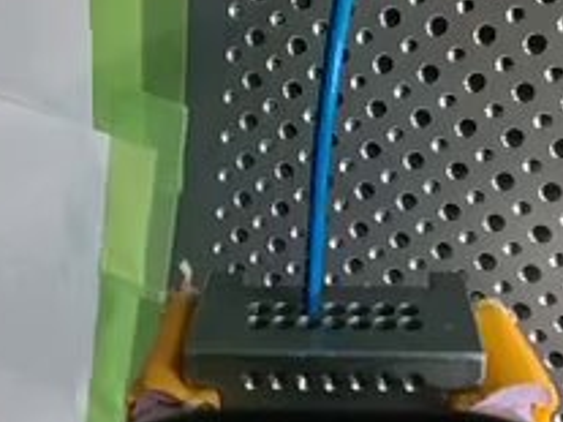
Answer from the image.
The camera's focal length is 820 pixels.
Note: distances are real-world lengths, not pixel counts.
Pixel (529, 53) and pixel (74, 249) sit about 26 centimetres from each other.
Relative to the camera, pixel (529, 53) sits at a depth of 33 centimetres.
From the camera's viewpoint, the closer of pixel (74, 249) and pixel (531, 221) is pixel (531, 221).
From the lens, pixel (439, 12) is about 33 centimetres away.
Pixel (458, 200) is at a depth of 36 centimetres.
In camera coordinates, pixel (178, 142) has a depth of 40 centimetres.
